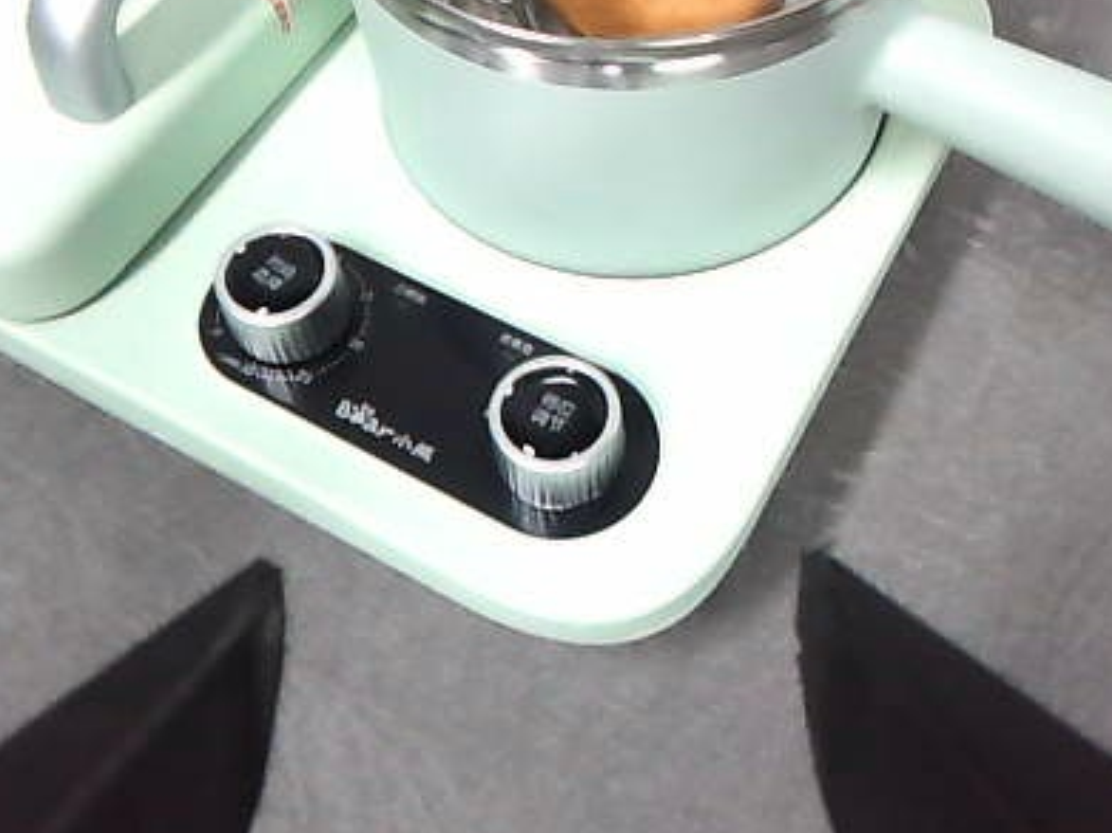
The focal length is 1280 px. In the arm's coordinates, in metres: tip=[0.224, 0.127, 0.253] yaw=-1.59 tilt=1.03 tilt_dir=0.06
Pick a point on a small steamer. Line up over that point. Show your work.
Small steamer: at (598, 126)
Spot straight below the gripper: below the picture
Offset right in the picture ≈ 0.001 m
Offset up in the picture ≈ 0.163 m
Picture right, in the arm's axes = (cos(yaw), sin(yaw)) = (cos(-1.59), sin(-1.59)) = (-0.019, -1.000)
Picture up, in the arm's axes = (-sin(yaw), cos(yaw)) = (1.000, -0.019)
Move = offset right * picture right + offset up * picture up = 0.001 * (-0.019, -1.000) + 0.163 * (1.000, -0.019) = (0.163, -0.004) m
Target = tip + move = (0.224, 0.127) + (0.163, -0.004) = (0.387, 0.123) m
Length of the move = sqrt(0.163^2 + (-0.004)^2) = 0.163 m
Lined up before the move (within 0.02 m)? 0.163 >= 0.02, so no
